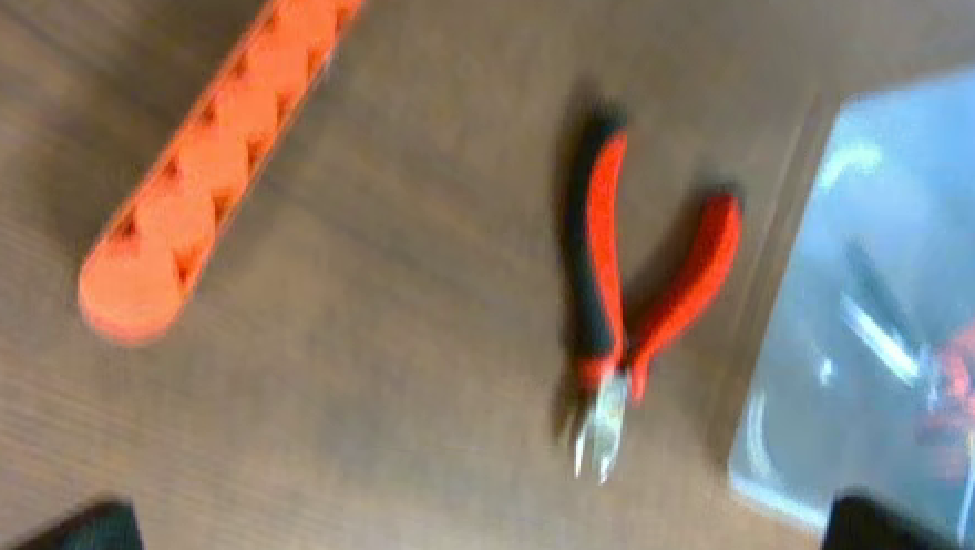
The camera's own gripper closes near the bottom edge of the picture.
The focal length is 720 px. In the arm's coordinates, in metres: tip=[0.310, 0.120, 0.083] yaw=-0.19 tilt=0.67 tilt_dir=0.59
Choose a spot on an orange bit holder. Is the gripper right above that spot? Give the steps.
Orange bit holder: pixel (147, 258)
Spot straight below the gripper: (292, 409)
Offset right in the picture ~ -0.035 m
Offset up in the picture ~ 0.037 m
Picture right, in the arm's axes = (cos(yaw), sin(yaw)) = (cos(-0.19), sin(-0.19)) = (0.982, -0.189)
Picture up, in the arm's axes = (-sin(yaw), cos(yaw)) = (0.189, 0.982)
Move = offset right * picture right + offset up * picture up = -0.035 * (0.982, -0.189) + 0.037 * (0.189, 0.982) = (-0.027, 0.043) m
Goal = tip + move = (0.310, 0.120) + (-0.027, 0.043) = (0.283, 0.163) m
Distance to move = sqrt((-0.027)**2 + 0.043**2) = 0.051 m
Lined up (within 0.02 m)? 0.051 >= 0.02, so no
